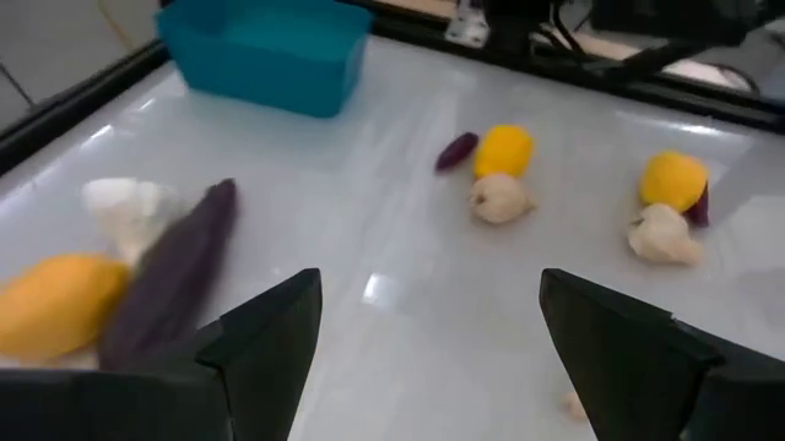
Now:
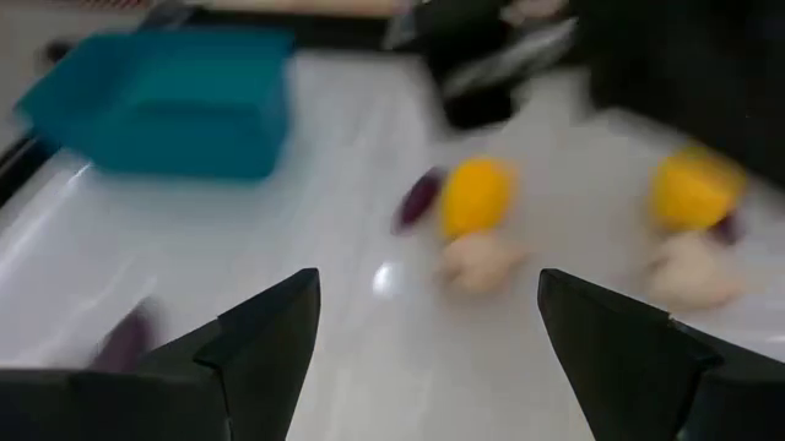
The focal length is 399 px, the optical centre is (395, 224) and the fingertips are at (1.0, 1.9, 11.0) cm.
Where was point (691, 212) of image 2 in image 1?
[671, 194]
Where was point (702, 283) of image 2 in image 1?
[670, 241]
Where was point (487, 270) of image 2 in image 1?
[507, 202]
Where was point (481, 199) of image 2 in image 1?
[509, 152]
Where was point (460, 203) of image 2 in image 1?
[491, 153]
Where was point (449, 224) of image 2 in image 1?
[481, 168]
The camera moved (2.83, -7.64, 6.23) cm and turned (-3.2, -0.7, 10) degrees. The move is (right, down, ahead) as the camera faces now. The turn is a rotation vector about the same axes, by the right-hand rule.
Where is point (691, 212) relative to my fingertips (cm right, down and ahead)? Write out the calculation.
In image 1: (671, 194)
Lens distortion: small
Without the rotation = (671, 194) rotated by (3.2, 0.7, -10) degrees = (669, 122)
Parallax in y = 122 - 212 = -90 px
Pixels from centre = 122 - 224 = -102 px
Depth = (focal length * move down - pixels from centre * move ahead) / parallax = (399 * (-7.64) - (-102) * 6.23) / (-90) = (-3048.36 - (-635.46)) / (-90) = -2412.9 / (-90) = 26.8 cm
Right of the camera ≈ 20.1 cm
Down from the camera ≈ -0.8 cm
Offset = (right, down, depth) - fingertips = (20.1, -0.8, 26.8) - (1.0, 1.9, 11.0) = (19.1, -2.7, 15.8) cm
If I closed now, would that point be between the fingertips? no
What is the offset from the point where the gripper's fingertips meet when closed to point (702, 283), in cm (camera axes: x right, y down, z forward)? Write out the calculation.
In image 1: (670, 241)
Lens distortion: small
Without the rotation = (670, 241) rotated by (3.2, 0.7, -10) degrees = (675, 170)
Parallax in y = 170 - 283 = -113 px
Pixels from centre = 170 - 224 = -54 px
Depth = (focal length * move down - pixels from centre * move ahead) / parallax = (399 * (-7.64) - (-54) * 6.23) / (-113) = (-3048.36 - (-336.42)) / (-113) = -2711.94 / (-113) = 24.0 cm
Right of the camera ≈ 18.7 cm
Down from the camera ≈ 3.6 cm
Offset = (right, down, depth) - fingertips = (18.7, 3.6, 24.0) - (1.0, 1.9, 11.0) = (17.7, 1.7, 13.0) cm
If I closed now, would that point be between the fingertips? no
